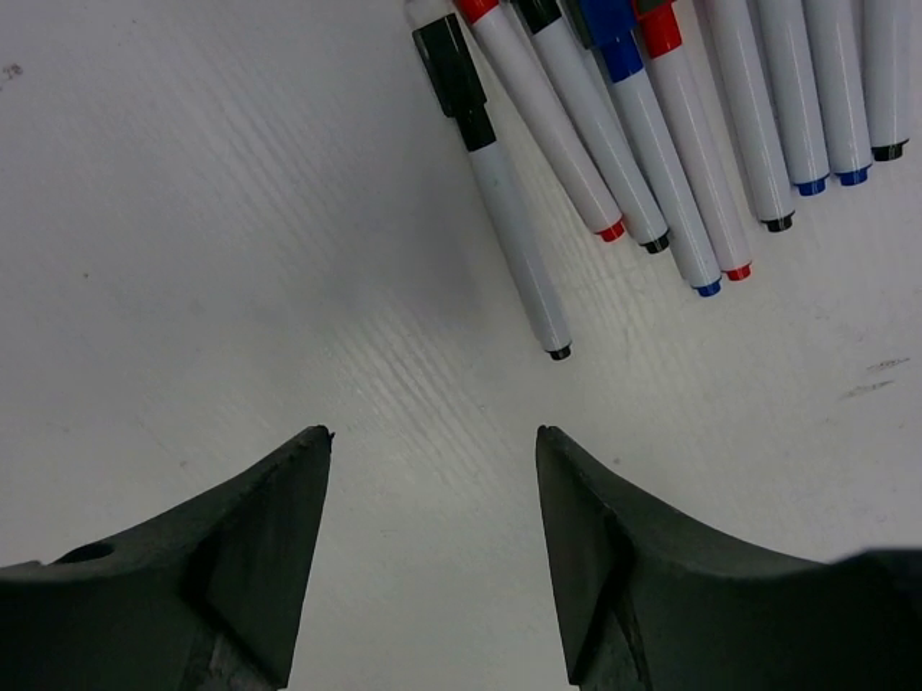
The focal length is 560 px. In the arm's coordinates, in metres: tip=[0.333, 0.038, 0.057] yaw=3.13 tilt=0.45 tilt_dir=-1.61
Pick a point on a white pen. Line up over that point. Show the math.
White pen: at (824, 46)
Where the gripper would land: (442, 370)
Error right in the picture: about 0.106 m
Error up in the picture: about 0.099 m
Picture right, in the arm's axes = (cos(yaw), sin(yaw)) = (cos(3.13), sin(3.13)) = (-1.000, 0.012)
Picture up, in the arm's axes = (-sin(yaw), cos(yaw)) = (-0.012, -1.000)
Move = error right * picture right + error up * picture up = 0.106 * (-1.000, 0.012) + 0.099 * (-0.012, -1.000) = (-0.107, -0.098) m
Target = tip + move = (0.333, 0.038) + (-0.107, -0.098) = (0.226, -0.060) m
Distance to move = sqrt((-0.107)^2 + (-0.098)^2) = 0.145 m
Already lined up (within 0.02 m)? 0.145 >= 0.02, so no
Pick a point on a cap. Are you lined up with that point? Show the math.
Cap: at (440, 43)
Where the gripper would land: (442, 370)
Error right in the picture: about 0.000 m
Error up in the picture: about 0.097 m
Picture right, in the arm's axes = (cos(yaw), sin(yaw)) = (cos(3.13), sin(3.13)) = (-1.000, 0.012)
Picture up, in the arm's axes = (-sin(yaw), cos(yaw)) = (-0.012, -1.000)
Move = error right * picture right + error up * picture up = 0.000 * (-1.000, 0.012) + 0.097 * (-0.012, -1.000) = (-0.001, -0.097) m
Target = tip + move = (0.333, 0.038) + (-0.001, -0.097) = (0.332, -0.059) m
Distance to move = sqrt((-0.001)^2 + (-0.097)^2) = 0.097 m
Lined up (within 0.02 m)? 0.097 >= 0.02, so no
